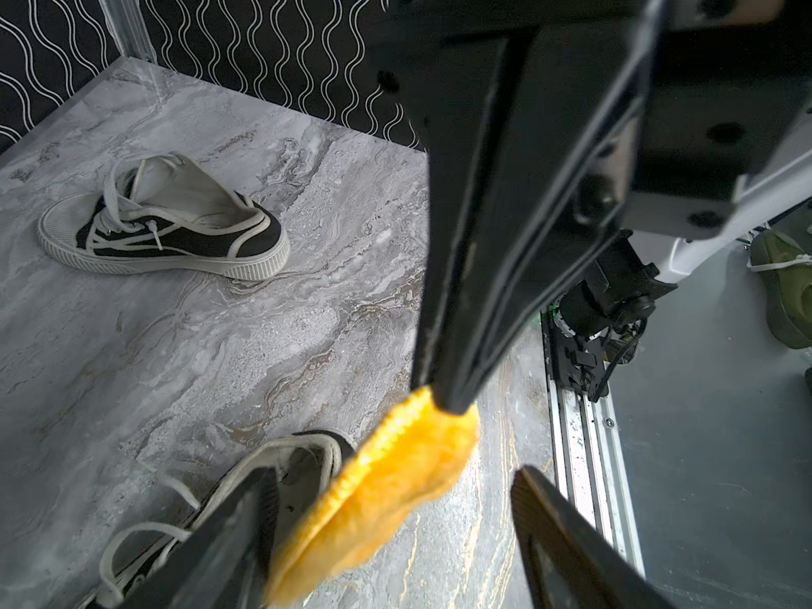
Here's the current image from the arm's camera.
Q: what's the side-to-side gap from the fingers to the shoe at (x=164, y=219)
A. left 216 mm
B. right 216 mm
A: A
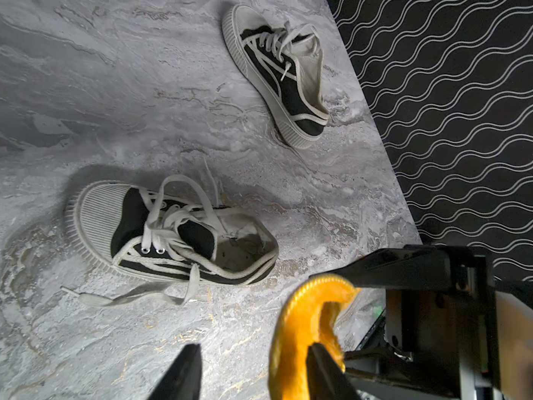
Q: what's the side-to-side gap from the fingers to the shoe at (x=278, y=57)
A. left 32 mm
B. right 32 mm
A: B
